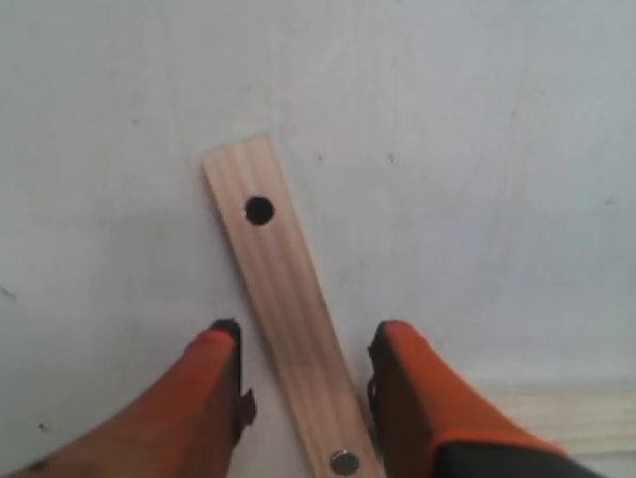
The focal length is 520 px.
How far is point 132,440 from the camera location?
0.231ft

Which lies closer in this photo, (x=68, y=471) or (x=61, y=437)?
(x=68, y=471)

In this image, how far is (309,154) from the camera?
134 mm

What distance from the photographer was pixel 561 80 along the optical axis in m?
0.132

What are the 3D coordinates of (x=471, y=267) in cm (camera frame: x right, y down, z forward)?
(4.1, 0.8, 14.1)

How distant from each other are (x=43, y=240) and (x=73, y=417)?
50mm

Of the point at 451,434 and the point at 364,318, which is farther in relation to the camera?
the point at 364,318

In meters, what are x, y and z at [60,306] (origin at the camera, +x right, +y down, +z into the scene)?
(-0.068, 0.018, 0.139)

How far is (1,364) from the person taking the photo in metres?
0.141

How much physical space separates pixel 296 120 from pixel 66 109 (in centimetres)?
5.7

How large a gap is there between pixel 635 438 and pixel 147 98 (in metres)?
0.162

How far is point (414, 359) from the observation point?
98 millimetres

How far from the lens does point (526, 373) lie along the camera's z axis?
0.484ft

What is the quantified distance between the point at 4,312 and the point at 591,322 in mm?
159

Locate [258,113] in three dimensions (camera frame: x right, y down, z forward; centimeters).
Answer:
(-1.5, -3.2, 13.1)

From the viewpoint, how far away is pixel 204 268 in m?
0.139

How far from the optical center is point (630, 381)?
0.488 ft

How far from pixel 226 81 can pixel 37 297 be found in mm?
75

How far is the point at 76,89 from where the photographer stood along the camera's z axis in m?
0.127

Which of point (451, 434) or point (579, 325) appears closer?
point (451, 434)

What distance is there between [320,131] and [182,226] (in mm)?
43
